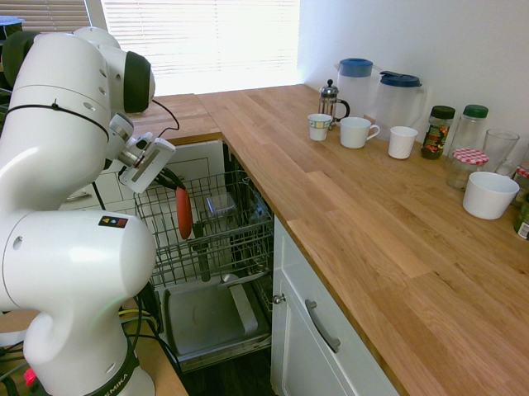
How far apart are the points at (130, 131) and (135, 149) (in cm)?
7.9
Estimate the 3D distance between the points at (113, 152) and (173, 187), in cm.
24.2
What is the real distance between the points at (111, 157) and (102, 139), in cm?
5.1
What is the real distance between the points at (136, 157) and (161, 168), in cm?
8.6
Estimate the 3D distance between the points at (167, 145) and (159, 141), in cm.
2.5
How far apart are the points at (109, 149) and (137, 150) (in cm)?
11.7
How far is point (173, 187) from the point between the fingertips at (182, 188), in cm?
2.9
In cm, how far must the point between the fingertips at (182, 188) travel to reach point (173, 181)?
4.1
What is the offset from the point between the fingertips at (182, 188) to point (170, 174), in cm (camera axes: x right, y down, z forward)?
-3.0, -4.5, -3.2
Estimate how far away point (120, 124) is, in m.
0.89
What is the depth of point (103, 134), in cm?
86.3
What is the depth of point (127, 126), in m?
0.90
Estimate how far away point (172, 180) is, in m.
1.07
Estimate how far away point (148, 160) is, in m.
1.02
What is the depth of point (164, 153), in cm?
101.6
